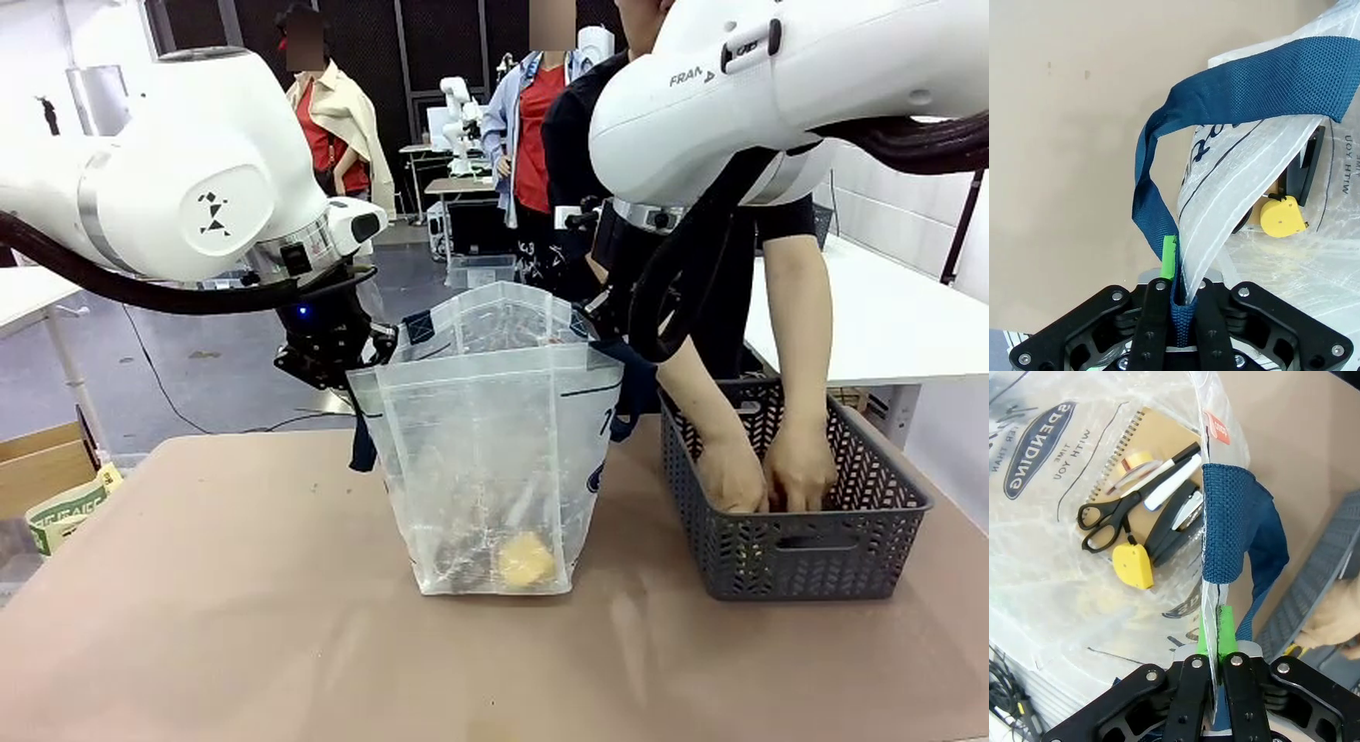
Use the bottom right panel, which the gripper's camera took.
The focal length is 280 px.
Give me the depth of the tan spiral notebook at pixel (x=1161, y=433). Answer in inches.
I'd say 14.6 inches.
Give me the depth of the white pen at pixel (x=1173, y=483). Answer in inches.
I'd say 13.9 inches.
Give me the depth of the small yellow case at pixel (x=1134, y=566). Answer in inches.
I'd say 14.0 inches.
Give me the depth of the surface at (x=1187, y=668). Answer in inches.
I'd say 3.9 inches.
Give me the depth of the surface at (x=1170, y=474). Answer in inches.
I'd say 13.9 inches.
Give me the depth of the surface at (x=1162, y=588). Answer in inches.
I'd say 16.0 inches.
